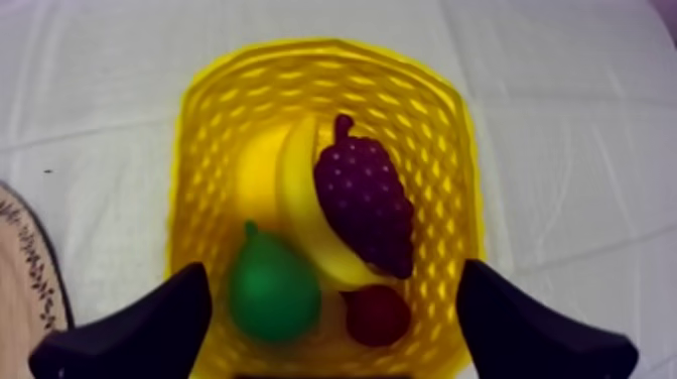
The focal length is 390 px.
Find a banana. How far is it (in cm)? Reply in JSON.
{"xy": [298, 202], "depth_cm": 27.7}
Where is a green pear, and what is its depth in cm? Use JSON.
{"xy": [273, 293], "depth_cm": 23.4}
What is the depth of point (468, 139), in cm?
23.6
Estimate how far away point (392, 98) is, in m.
0.28
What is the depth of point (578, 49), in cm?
41.6
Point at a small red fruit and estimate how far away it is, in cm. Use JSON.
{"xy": [378, 316], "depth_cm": 25.8}
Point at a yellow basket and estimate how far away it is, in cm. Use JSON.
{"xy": [322, 56], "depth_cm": 24.6}
